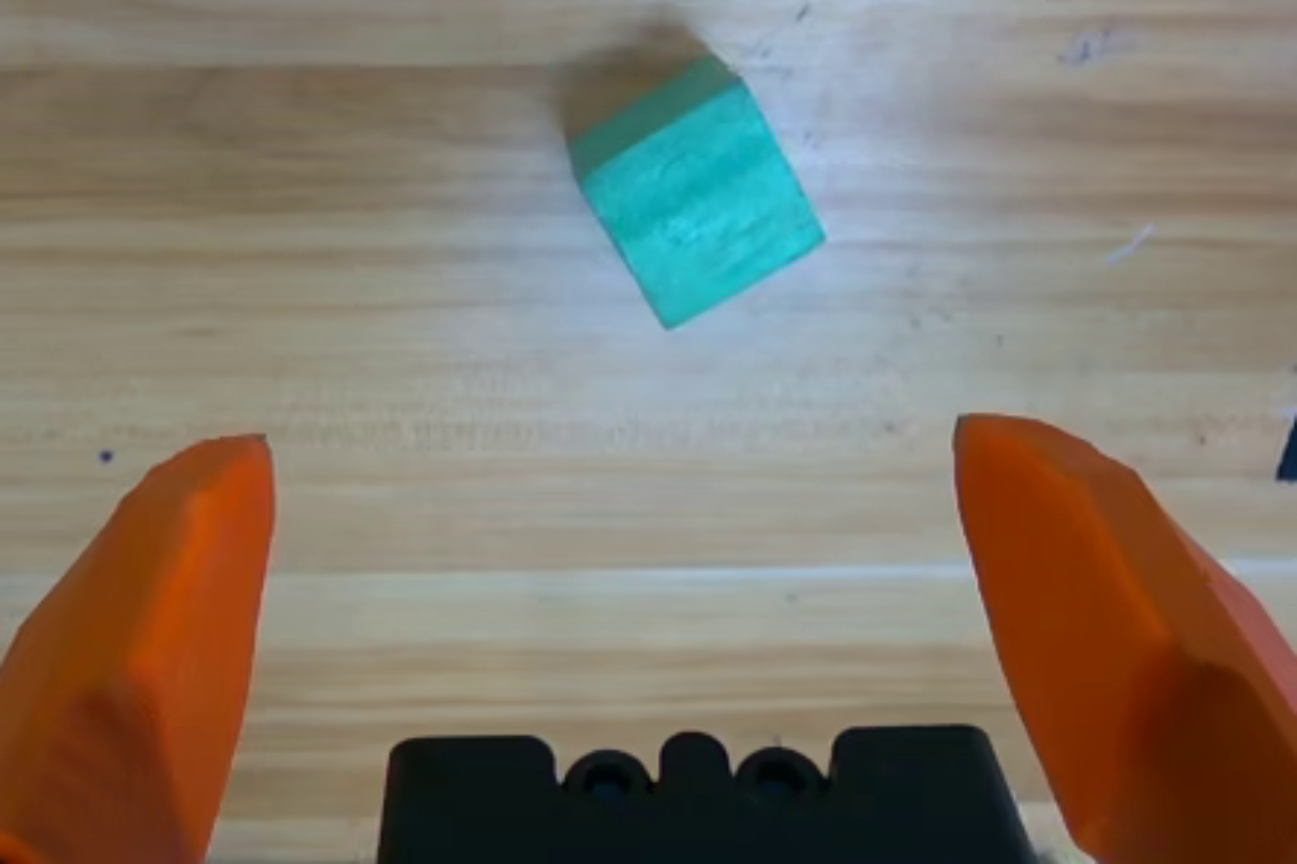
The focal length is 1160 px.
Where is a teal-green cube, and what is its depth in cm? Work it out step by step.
Pixel: (695, 191)
Edge pixels: (641, 99), (750, 286)
Apparent span = sqrt((750 - 641)**2 + (286 - 99)**2) = 216 px
True span ~ 4.9 cm
Depth = focal length * true span / apparent span = 1160 * 4.9 / 216 = 26.3 cm
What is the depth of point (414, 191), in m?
0.281
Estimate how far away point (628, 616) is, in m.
0.335
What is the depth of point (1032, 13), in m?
0.268
